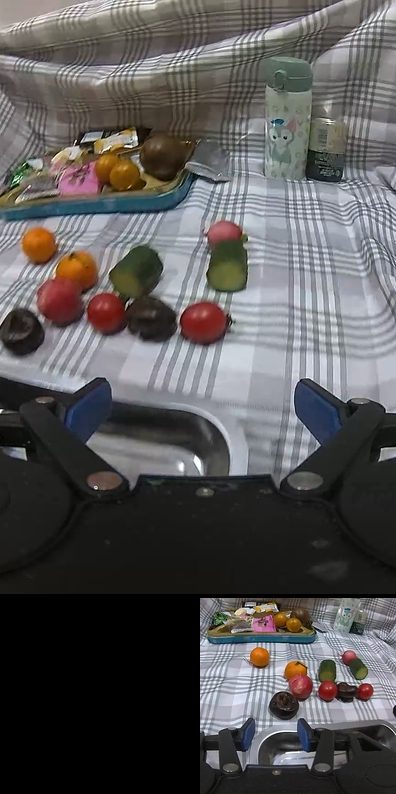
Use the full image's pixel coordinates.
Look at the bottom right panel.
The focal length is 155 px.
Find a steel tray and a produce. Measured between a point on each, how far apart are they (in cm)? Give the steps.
Steel tray: pixel (388, 731), depth: about 21.4 cm
Produce: pixel (300, 686), depth: about 24.5 cm
Offset across the image: about 17.8 cm
Depth offset = 24.5 - 21.4 = 3.1 cm
Distance = sqrt(offset across the image^2 + depth offset^2) = sqrt(17.8^2 + 3.1^2) = 18.1 cm
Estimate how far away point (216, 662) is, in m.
0.324
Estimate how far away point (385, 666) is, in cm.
36.6
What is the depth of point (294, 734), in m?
0.206
